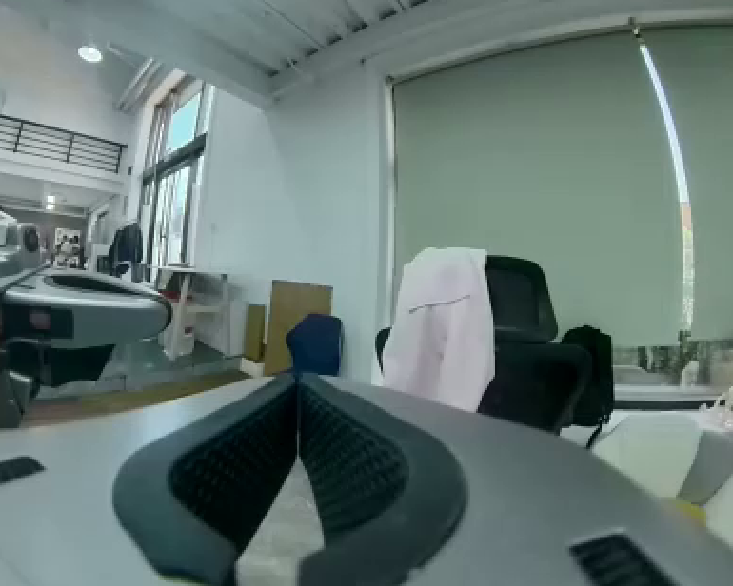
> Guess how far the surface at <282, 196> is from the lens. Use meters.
around 2.27 metres
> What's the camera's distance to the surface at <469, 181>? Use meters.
around 1.74 metres
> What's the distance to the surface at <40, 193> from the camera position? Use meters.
around 4.04 metres
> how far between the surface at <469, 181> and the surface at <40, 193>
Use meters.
around 9.10 metres
